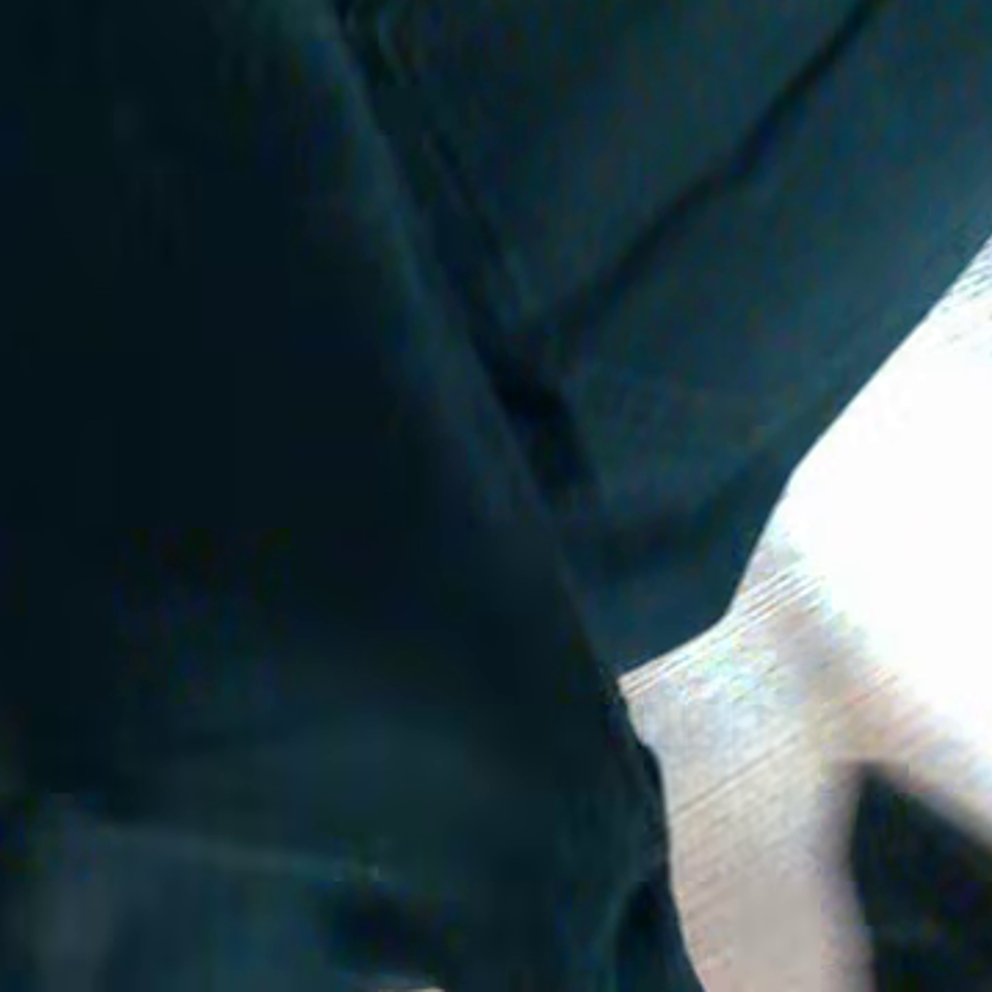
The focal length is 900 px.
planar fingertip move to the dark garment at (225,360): left by 0.043 m and up by 0.024 m
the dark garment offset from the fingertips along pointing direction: 0.083 m
